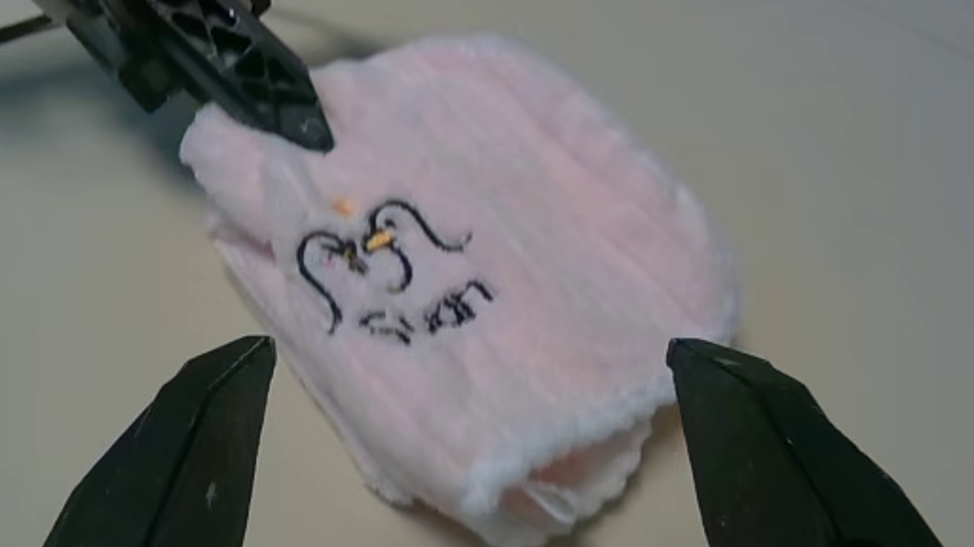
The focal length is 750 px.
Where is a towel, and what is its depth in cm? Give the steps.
Position in the image: (551, 226)
Edges: (298, 378), (645, 149)
Span in pixels = sqrt((645 - 298)^2 + (378 - 149)^2) = 416 px
True span ≈ 13.9 cm
Depth = focal length * true span / span in pixels = 750 * 13.9 / 416 = 25.1 cm
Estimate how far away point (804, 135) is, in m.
0.340
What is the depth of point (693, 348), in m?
0.119
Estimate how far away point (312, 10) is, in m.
0.403
